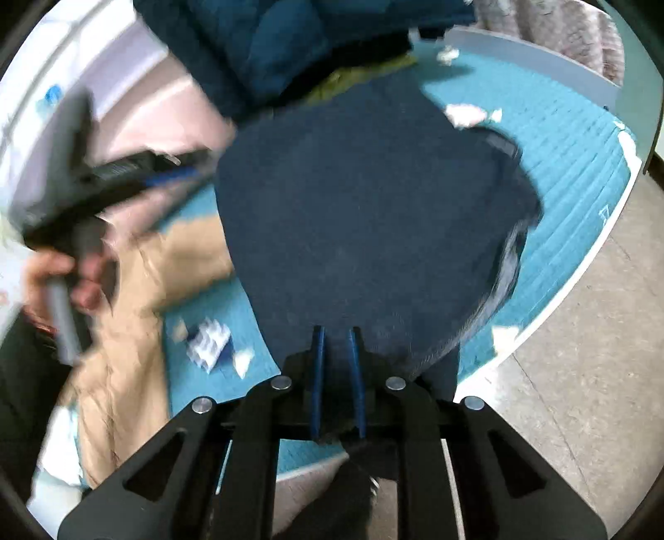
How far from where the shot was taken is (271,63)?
11.20 inches

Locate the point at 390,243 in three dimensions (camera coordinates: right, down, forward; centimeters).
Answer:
(3.8, -1.8, 16.1)

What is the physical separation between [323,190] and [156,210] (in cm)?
49.8

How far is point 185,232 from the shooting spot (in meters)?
0.36

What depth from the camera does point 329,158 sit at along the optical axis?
0.20m

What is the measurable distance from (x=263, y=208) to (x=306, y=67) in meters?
0.35

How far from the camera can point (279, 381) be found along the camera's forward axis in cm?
7.8

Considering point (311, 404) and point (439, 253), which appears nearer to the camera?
point (311, 404)

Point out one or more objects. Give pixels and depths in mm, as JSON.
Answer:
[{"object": "navy garment", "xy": [374, 200], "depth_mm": 176}]

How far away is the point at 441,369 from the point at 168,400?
0.32 metres

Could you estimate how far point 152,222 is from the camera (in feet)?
1.61

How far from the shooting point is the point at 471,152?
17.0 cm

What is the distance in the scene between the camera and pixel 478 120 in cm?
28.4

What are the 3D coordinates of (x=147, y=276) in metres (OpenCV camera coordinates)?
(-0.279, 0.008, 0.315)

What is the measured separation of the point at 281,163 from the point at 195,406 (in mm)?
199

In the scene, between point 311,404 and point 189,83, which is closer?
point 311,404

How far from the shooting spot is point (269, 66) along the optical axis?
286 mm

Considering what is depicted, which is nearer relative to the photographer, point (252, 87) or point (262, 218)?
point (262, 218)
